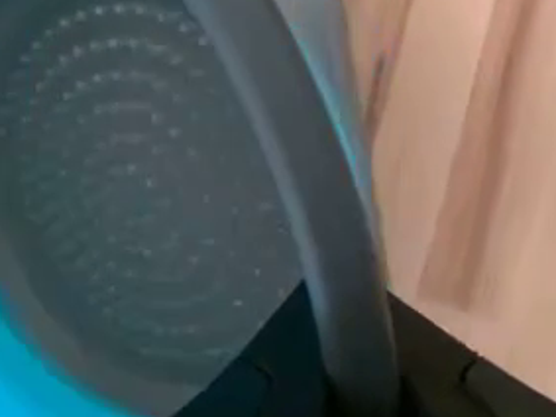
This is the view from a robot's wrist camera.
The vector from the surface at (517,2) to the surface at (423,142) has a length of 8.5 cm.
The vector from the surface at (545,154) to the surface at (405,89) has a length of 8.0 cm.
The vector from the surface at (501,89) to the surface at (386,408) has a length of 28.7 cm.
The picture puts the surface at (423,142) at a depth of 34.8 cm.
